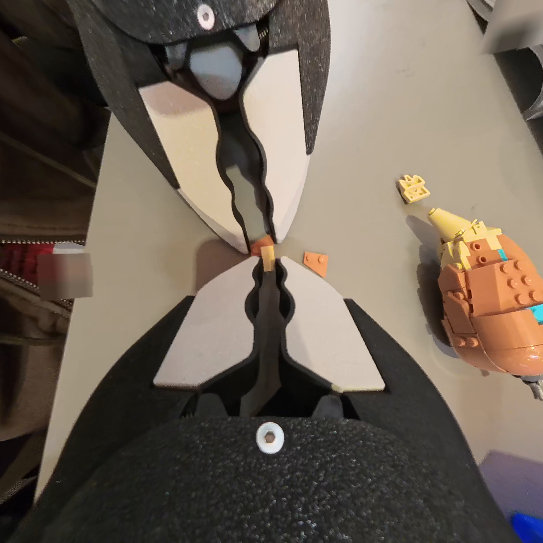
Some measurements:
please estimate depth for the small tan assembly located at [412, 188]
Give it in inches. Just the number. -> 6.6
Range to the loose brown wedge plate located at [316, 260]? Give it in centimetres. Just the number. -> 15.8
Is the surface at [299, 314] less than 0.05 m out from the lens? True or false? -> false
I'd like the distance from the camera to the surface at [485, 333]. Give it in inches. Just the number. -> 4.6
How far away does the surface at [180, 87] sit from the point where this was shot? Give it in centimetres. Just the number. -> 9.7
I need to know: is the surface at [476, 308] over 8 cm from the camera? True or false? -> true
